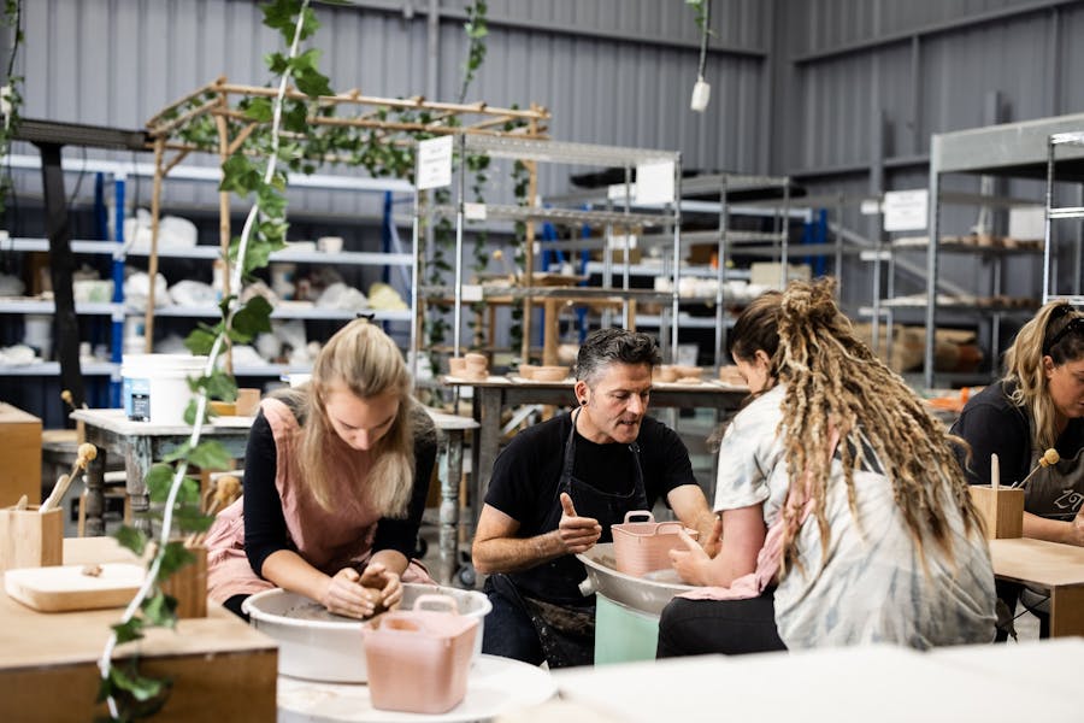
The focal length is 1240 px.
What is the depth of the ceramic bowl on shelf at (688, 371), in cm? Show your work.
Edges: (675, 371), (703, 371)
Real span across the line of sight ≈ 15.8 cm
Span in the image = 703 − 675 = 28 px
Distance = focal length × real span ÷ span in the image = 1240 × 15.8 ÷ 28 = 699.7 cm
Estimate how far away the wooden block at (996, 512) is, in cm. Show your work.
Edges: (988, 485), (988, 540)
Real span across the line of sight ≈ 14.1 cm
Span in the image = 540 − 485 = 55 px
Distance = focal length × real span ÷ span in the image = 1240 × 14.1 ÷ 55 = 317.9 cm
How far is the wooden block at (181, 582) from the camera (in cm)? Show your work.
Edges: (188, 548), (190, 619)
Real span across the line of sight ≈ 10.6 cm
Span in the image = √((190 − 188)² + (619 − 548)²) = 71 px
Distance = focal length × real span ÷ span in the image = 1240 × 10.6 ÷ 71 = 185.1 cm
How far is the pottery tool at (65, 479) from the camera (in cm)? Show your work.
Edges: (90, 443), (45, 513)
Real span across the line of sight ≈ 15.1 cm
Span in the image = √((90 − 45)² + (513 − 443)²) = 83 px
Distance = focal length × real span ÷ span in the image = 1240 × 15.1 ÷ 83 = 225.6 cm
